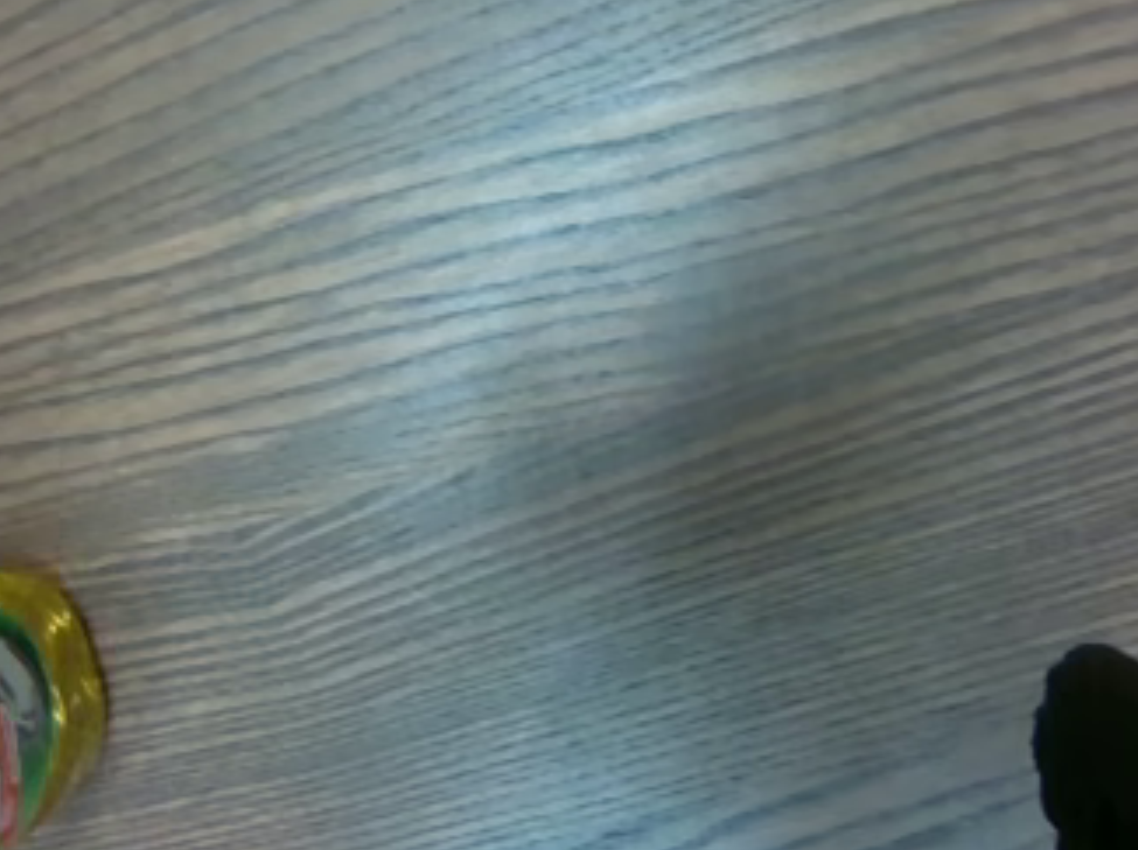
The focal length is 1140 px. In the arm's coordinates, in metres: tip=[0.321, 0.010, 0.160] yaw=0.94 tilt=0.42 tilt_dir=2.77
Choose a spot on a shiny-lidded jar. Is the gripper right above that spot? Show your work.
Shiny-lidded jar: pixel (5, 708)
Where the gripper would land: (584, 418)
Gap right in the image: about -0.123 m
Gap up in the image: about -0.061 m
Image right, in the arm's axes = (cos(yaw), sin(yaw)) = (cos(0.94), sin(0.94)) = (0.590, 0.808)
Image up, in the arm's axes = (-sin(yaw), cos(yaw)) = (-0.808, 0.590)
Move = gap right * image right + gap up * image up = -0.123 * (0.590, 0.808) + (-0.061) * (-0.808, 0.590) = (-0.023, -0.135) m
Goal = tip + move = (0.321, 0.010) + (-0.023, -0.135) = (0.298, -0.125) m
Length of the move = sqrt((-0.023)^2 + (-0.135)^2) = 0.137 m
Lined up (within 0.02 m)? 0.137 >= 0.02, so no
